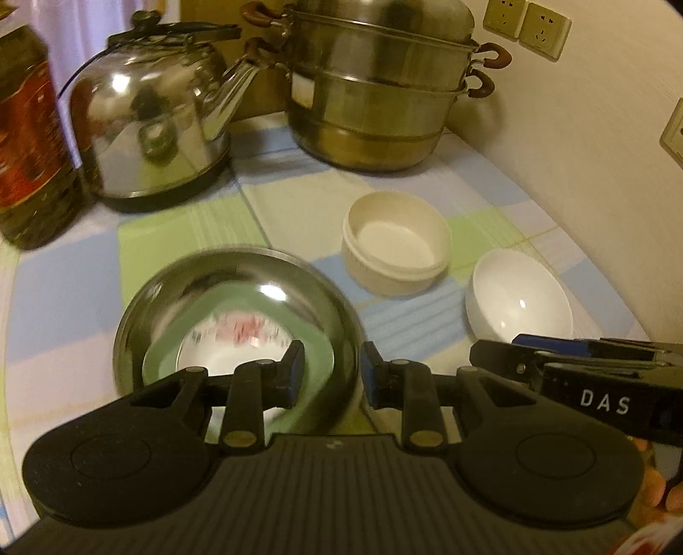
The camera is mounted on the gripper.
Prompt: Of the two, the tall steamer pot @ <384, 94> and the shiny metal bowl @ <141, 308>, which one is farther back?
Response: tall steamer pot

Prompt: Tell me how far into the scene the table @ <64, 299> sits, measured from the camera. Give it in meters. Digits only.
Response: 0.259

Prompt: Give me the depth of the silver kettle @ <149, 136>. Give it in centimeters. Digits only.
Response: 29.7

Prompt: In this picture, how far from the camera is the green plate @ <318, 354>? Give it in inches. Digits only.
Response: 10.7

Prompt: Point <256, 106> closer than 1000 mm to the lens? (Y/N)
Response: Y

